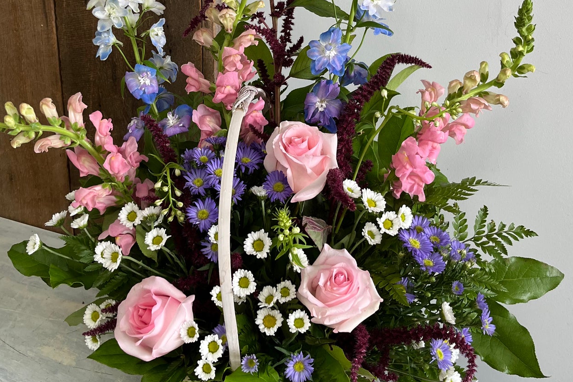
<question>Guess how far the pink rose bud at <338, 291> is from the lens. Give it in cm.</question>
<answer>Approximately 69.0 cm</answer>
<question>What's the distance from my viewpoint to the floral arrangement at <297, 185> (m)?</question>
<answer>Approximately 0.718 m</answer>
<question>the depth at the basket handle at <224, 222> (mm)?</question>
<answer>Approximately 673 mm</answer>
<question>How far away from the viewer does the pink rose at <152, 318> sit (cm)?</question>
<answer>Approximately 71.9 cm</answer>
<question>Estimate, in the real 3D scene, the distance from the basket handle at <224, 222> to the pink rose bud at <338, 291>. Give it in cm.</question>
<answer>Approximately 10.4 cm</answer>
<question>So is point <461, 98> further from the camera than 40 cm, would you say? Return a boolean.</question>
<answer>True</answer>
